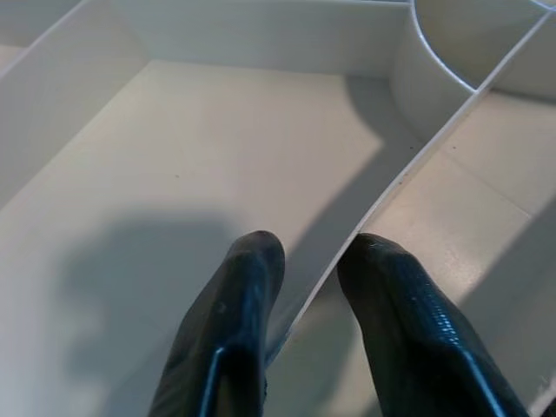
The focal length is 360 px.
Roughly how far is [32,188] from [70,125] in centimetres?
3.4

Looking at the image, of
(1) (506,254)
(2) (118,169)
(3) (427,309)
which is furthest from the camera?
(2) (118,169)

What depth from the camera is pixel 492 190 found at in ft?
0.385

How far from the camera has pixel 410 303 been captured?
0.065 meters

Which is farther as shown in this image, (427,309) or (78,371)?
(78,371)

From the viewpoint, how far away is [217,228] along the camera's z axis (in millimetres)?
133

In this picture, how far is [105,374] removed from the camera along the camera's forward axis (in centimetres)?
11.7

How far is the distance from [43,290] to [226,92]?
4.37 inches

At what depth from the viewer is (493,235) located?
0.112 metres

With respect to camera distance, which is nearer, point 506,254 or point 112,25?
point 506,254

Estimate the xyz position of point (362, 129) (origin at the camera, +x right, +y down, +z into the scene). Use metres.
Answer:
(0.030, -0.030, 0.139)

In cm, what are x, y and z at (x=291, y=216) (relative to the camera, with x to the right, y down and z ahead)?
(0.2, 0.4, 12.9)

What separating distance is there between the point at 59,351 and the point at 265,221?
0.086 meters

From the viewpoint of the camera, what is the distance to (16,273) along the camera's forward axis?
140 mm

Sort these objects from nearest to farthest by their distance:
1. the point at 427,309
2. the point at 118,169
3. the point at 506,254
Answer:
the point at 427,309 → the point at 506,254 → the point at 118,169

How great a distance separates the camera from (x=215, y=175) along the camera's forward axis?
0.143 metres

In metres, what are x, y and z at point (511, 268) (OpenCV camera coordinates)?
(0.069, 0.019, 0.108)

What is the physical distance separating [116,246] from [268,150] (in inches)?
2.79

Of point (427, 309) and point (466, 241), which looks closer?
point (427, 309)

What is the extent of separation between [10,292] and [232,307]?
12.4 cm

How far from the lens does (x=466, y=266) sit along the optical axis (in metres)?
0.110

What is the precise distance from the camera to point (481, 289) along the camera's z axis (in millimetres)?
107

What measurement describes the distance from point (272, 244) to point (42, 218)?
0.398 ft
